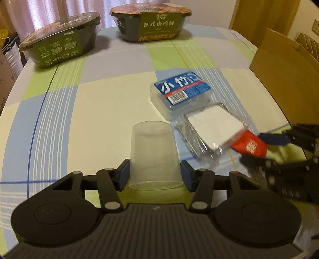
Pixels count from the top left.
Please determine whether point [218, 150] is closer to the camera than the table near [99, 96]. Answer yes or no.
yes
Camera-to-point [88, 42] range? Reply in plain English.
Depth: 28.1 centimeters.
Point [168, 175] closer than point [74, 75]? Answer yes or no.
yes
